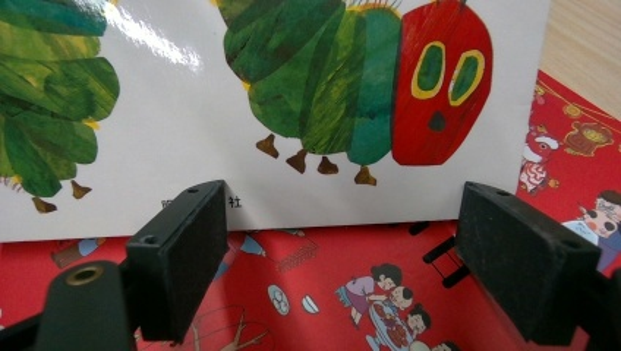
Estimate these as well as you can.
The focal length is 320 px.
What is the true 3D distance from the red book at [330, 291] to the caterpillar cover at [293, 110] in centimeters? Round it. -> They're about 6 cm apart.
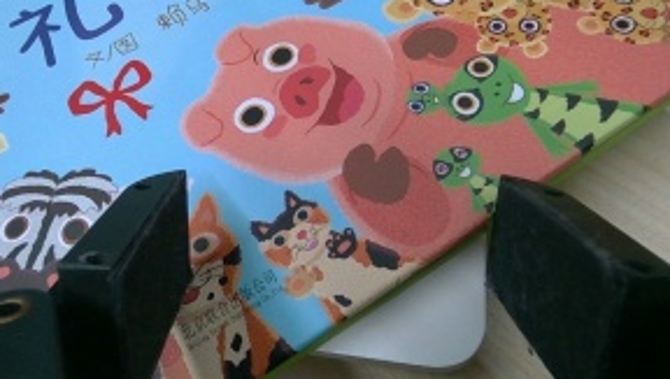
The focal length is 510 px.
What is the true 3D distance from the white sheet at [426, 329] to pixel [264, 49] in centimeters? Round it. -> They're about 8 cm apart.
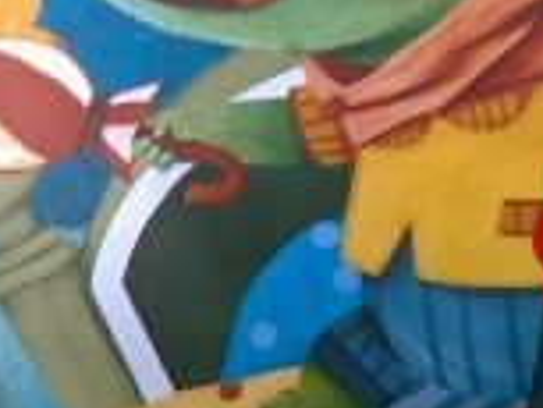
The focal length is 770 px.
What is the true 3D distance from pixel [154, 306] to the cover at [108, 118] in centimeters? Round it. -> They're about 3 cm apart.
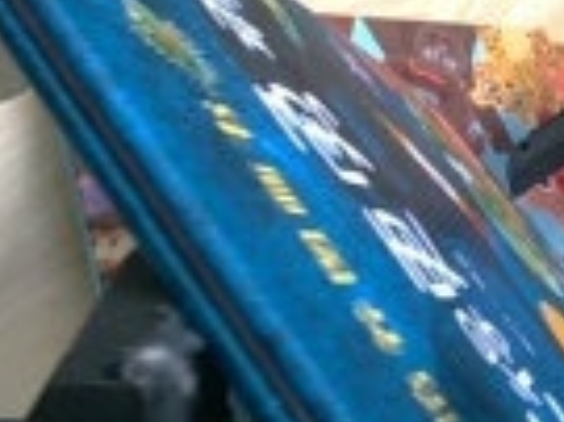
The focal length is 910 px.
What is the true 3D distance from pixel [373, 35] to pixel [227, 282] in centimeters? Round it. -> They're about 33 cm apart.
